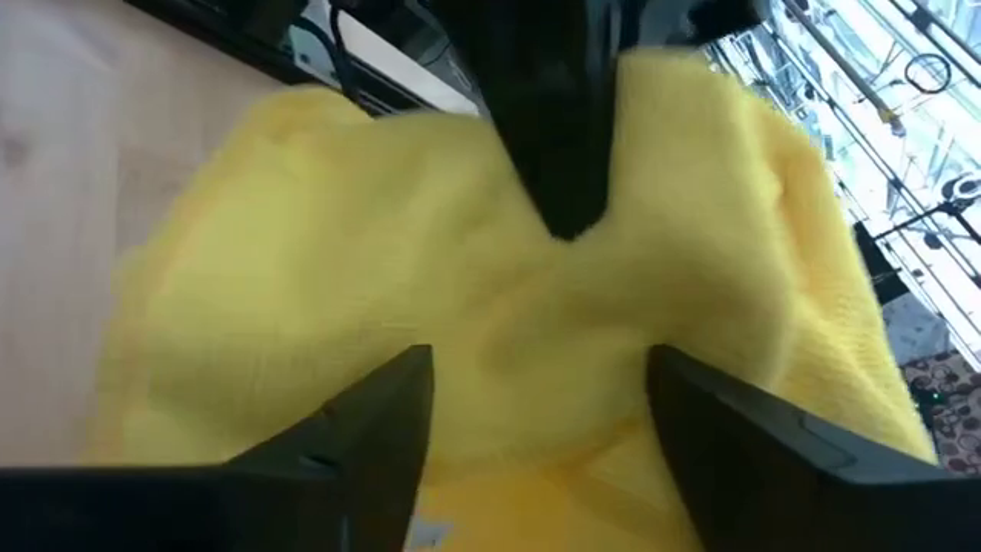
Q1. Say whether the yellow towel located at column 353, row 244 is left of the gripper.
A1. Yes.

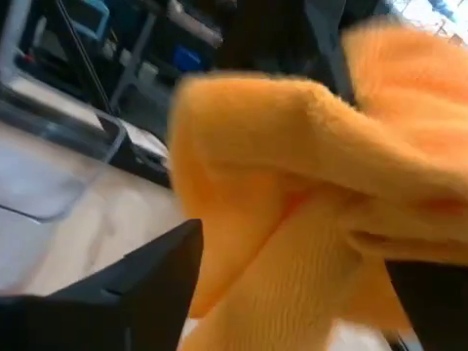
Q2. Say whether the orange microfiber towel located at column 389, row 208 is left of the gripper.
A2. No.

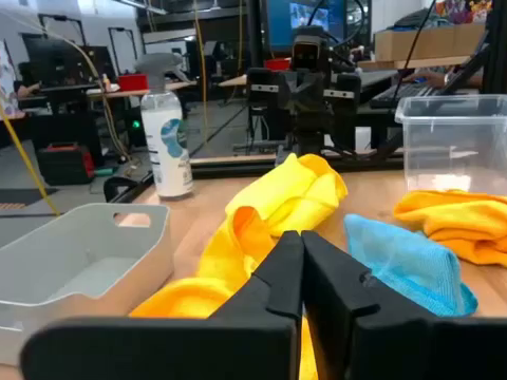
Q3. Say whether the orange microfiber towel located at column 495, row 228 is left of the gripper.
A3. No.

